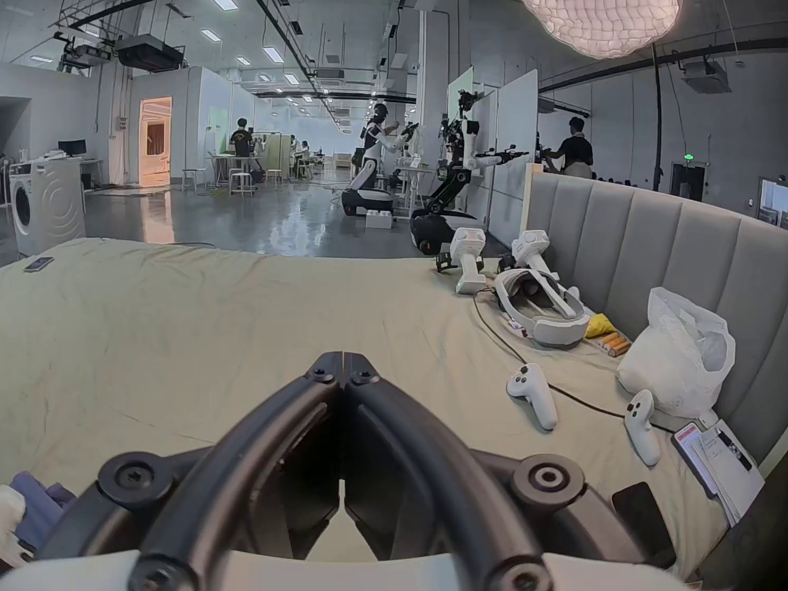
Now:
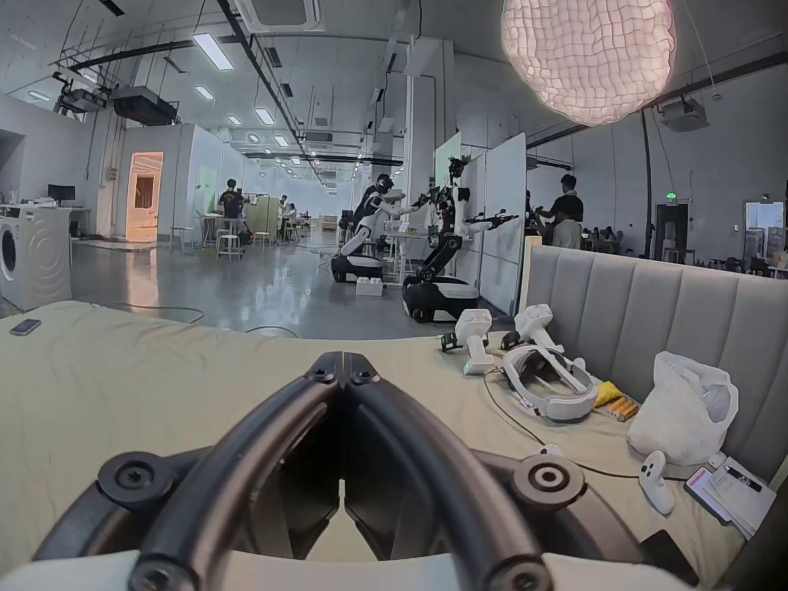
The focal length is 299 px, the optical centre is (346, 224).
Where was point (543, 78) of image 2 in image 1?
[549, 8]
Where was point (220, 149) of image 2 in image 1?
[230, 90]
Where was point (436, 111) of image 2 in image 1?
[449, 47]
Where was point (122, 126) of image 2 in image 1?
[129, 76]
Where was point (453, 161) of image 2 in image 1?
[462, 94]
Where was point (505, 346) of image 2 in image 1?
[500, 270]
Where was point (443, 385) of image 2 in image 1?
[434, 304]
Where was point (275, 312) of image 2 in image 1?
[289, 245]
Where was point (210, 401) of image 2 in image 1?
[205, 309]
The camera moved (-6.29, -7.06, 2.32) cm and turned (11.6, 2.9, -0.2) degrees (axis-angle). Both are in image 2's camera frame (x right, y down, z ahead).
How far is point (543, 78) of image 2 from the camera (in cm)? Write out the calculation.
In image 1: (549, 8)
Lens distortion: too large to triangulate
Estimated depth ≈ 106.4 cm
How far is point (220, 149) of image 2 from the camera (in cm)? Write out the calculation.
In image 1: (230, 90)
Lens distortion: too large to triangulate
Estimated depth ≈ 720.0 cm
